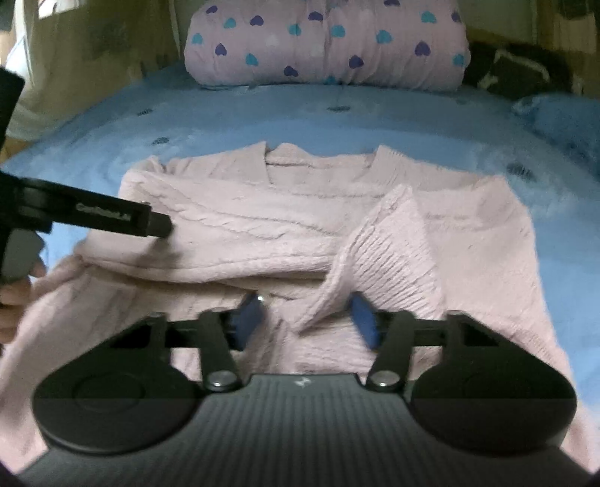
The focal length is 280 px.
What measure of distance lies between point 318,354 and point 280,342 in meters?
0.023

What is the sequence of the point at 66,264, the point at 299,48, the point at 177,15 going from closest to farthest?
the point at 66,264 < the point at 299,48 < the point at 177,15

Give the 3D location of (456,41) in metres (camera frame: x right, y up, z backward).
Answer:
(0.388, 0.483, -0.511)

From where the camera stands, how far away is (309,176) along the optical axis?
0.296 metres

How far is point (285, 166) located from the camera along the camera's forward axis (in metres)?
0.313

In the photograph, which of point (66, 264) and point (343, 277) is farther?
point (66, 264)

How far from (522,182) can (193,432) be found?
39.5cm

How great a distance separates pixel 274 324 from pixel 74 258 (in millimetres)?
207

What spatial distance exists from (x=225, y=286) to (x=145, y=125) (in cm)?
59.9

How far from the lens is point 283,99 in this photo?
24.44 inches

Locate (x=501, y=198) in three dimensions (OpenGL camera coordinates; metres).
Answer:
(0.189, 0.030, -0.218)

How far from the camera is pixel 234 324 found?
0.306ft

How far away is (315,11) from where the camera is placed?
0.593 m

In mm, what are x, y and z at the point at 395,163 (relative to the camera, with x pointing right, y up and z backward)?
(101, 74, -295)

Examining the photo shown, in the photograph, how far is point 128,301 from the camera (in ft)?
0.571

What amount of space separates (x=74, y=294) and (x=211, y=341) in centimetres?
20.3

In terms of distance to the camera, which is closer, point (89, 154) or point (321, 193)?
point (321, 193)

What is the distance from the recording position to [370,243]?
140mm

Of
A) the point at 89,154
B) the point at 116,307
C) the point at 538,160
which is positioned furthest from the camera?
the point at 89,154

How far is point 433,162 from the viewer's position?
314 millimetres

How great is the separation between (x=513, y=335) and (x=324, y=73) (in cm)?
75.1

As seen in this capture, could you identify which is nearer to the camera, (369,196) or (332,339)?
(332,339)

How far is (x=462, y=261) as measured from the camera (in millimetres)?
173
